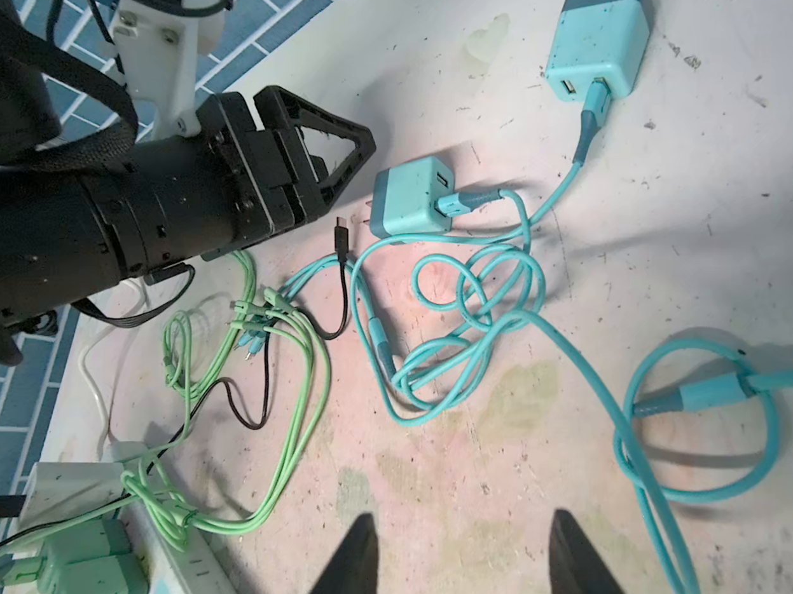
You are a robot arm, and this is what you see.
What up/down adjustment of the end effector, in its own frame, centers it on the small teal plug at <413, 205>? Tell me briefly.
Target offset 16 millimeters up.
Relative to my gripper, is the small teal plug at <413, 205> on the left or the right? Tell me briefly.
Left, no doubt.
Looking at this photo, what's the depth of the small teal plug at <413, 205>? Tell me briefly.
Approximately 244 millimeters.
